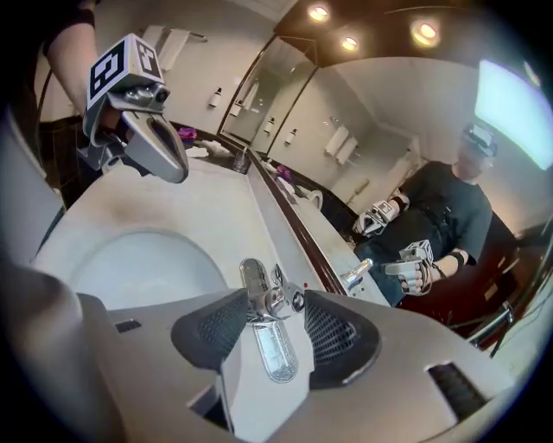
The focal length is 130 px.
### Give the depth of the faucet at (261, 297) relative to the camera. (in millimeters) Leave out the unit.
200

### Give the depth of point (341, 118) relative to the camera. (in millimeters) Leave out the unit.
1172

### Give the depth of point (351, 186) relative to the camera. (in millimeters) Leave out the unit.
1593

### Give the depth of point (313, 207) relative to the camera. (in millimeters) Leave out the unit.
997

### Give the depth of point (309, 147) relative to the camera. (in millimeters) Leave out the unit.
1333

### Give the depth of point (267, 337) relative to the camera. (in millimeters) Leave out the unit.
199

